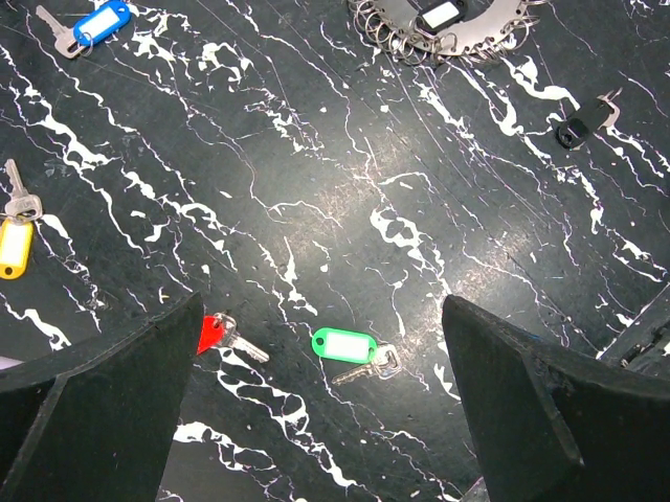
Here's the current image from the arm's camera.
> Which side of the blue key at pixel (106, 20) is the inner side, facing the green-tagged key at pixel (331, 344), in the image, right or left?
right
> Suppose the blue key at pixel (106, 20) were carried across to the other side of the gripper. Would the gripper then be to the left of it, as the camera sees it?
yes
